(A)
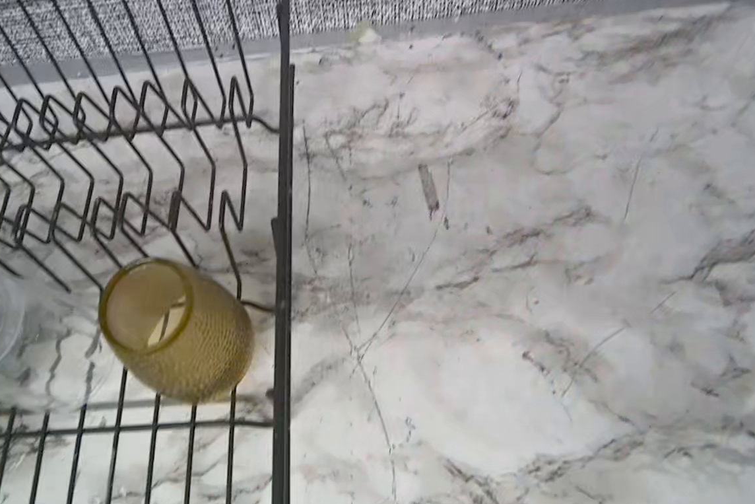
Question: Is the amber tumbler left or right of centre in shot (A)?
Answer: left

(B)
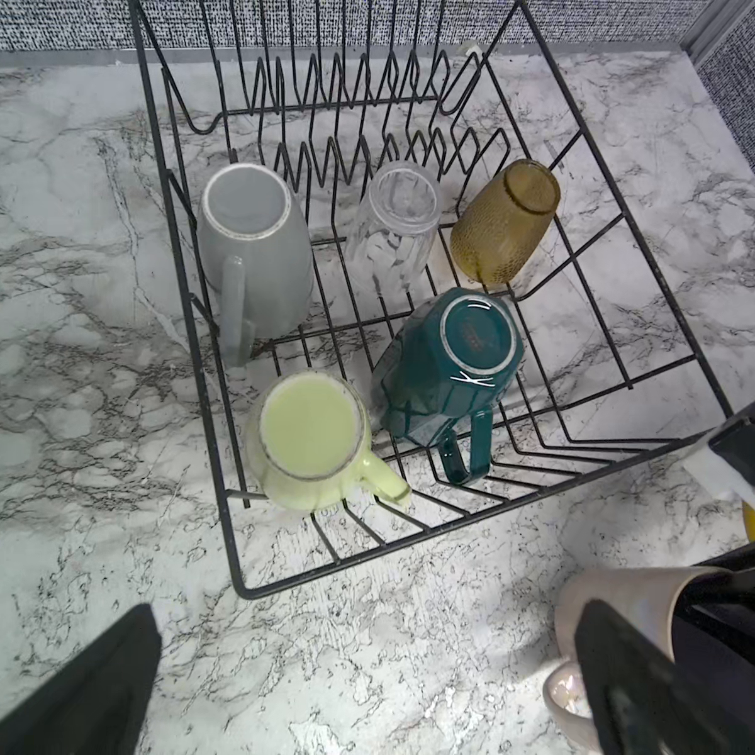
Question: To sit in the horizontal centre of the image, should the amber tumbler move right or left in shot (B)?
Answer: left

